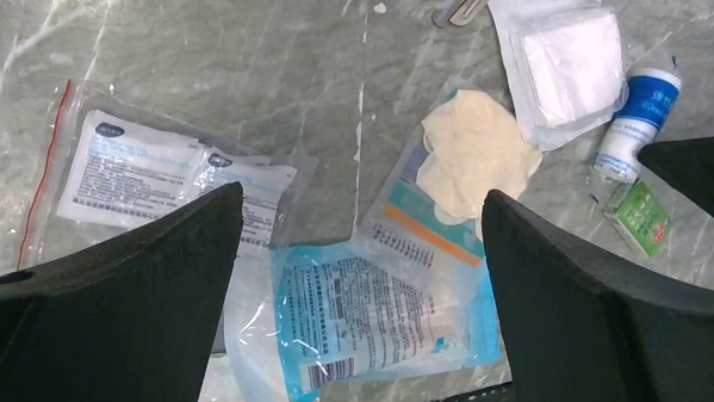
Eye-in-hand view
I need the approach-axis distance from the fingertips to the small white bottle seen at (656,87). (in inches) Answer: Around 6.1 inches to go.
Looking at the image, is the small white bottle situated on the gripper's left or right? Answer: Should be right.
